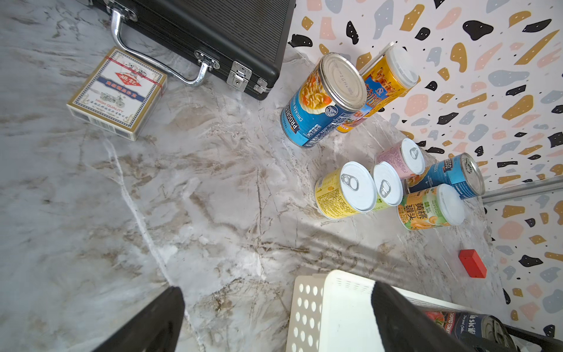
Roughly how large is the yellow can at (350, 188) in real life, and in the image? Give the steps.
Actual span ~ 9.5 cm
Endpoints: (314, 197), (374, 183)
Span in the image = sqrt((374 - 314)**2 + (197 - 183)**2) = 62 px
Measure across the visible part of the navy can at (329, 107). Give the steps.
Actual span ~ 7.9 cm
Endpoints: (301, 86), (345, 120)
Span in the image = sqrt((345 - 301)**2 + (120 - 86)**2) = 56 px
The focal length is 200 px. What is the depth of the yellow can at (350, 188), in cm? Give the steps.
Depth = focal length * actual span / span in the image = 200 * 9.5 / 62 = 30.6 cm
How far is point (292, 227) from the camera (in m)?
0.294
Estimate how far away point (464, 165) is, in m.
0.400
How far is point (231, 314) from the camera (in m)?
0.224
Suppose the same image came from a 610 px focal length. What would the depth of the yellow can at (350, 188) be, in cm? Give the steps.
Depth = focal length * actual span / span in the image = 610 * 9.5 / 62 = 93.5 cm
